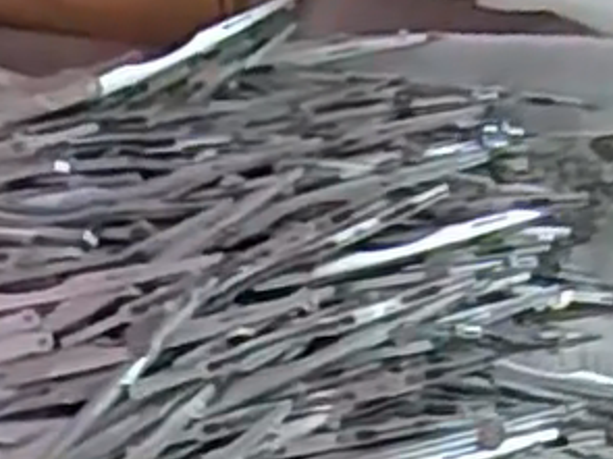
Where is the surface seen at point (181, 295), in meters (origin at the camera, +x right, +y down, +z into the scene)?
(-0.036, 0.020, 0.386)

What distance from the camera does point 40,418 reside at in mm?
385

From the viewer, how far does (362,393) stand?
1.227 ft

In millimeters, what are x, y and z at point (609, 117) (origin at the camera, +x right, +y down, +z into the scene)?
(106, -39, 459)

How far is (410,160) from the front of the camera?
41.1cm

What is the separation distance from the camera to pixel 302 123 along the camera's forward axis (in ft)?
1.43

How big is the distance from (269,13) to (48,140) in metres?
0.10

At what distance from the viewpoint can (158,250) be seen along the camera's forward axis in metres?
0.40

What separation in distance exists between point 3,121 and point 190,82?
6.2cm

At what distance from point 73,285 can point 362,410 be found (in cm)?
9.4

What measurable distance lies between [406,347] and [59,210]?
0.378ft

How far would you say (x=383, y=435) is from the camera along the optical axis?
0.37 m

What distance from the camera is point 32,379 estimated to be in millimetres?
388

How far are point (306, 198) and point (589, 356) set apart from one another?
106 mm

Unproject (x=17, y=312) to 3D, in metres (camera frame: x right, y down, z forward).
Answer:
(-0.086, 0.025, 0.396)

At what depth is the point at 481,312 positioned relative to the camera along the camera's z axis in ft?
1.32

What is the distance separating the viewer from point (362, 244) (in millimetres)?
398
